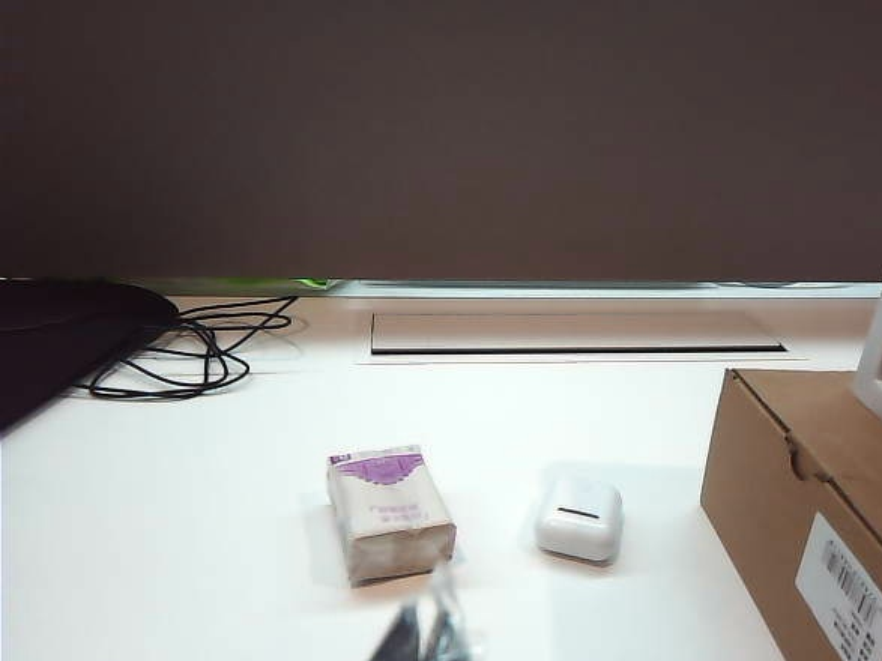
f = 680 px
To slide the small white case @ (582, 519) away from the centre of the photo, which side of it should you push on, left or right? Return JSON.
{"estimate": "left"}

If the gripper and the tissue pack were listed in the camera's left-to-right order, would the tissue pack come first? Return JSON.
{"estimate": "yes"}

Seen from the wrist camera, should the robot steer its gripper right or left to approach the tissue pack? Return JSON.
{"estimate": "left"}

